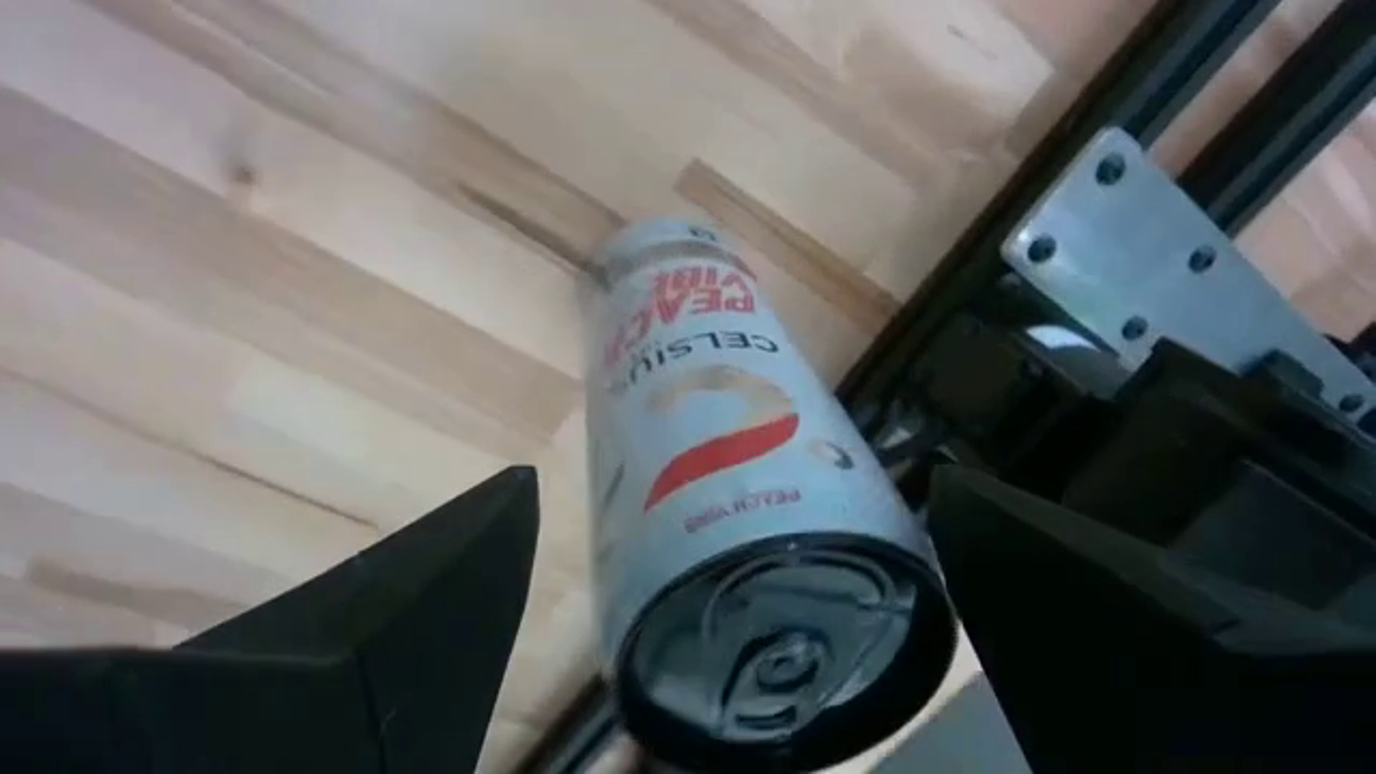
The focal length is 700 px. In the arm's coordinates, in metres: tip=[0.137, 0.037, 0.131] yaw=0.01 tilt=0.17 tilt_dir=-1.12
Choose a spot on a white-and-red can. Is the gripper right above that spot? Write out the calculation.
White-and-red can: at (740, 517)
Where the gripper would land: (751, 499)
Gap right in the image ≈ -0.003 m
Gap up in the image ≈ 0.003 m
Image right, in the arm's axes = (cos(yaw), sin(yaw)) = (cos(0.01), sin(0.01)) = (1.000, 0.010)
Image up, in the arm's axes = (-sin(yaw), cos(yaw)) = (-0.010, 1.000)
Move = gap right · image right + gap up · image up = -0.003 · (1.000, 0.010) + 0.003 · (-0.010, 1.000) = (-0.003, 0.003) m
Target = tip + move = (0.137, 0.037) + (-0.003, 0.003) = (0.134, 0.040) m
Distance to move = √((-0.003)² + 0.003²) = 0.004 m
Lined up (within 0.02 m)? 0.004 < 0.02, so yes
